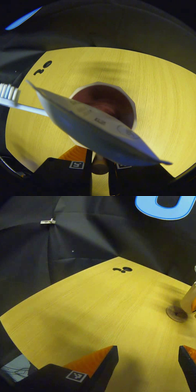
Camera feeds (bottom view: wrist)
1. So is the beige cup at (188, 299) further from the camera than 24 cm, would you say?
yes
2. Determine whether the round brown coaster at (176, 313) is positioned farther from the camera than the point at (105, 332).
yes
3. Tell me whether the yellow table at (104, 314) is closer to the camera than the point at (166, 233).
yes
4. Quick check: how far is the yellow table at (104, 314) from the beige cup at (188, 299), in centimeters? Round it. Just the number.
27
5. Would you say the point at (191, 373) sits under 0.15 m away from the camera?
yes
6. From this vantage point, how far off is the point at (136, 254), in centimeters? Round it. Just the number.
68
